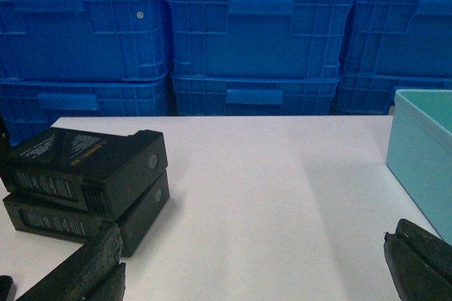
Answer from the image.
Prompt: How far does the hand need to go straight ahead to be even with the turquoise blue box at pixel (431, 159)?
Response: Something like 8.0 in.

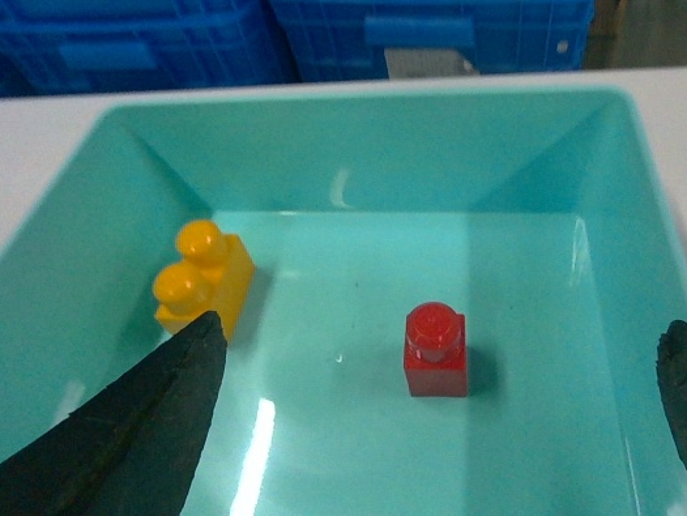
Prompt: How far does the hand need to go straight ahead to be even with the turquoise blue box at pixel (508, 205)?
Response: Something like 8.9 in.

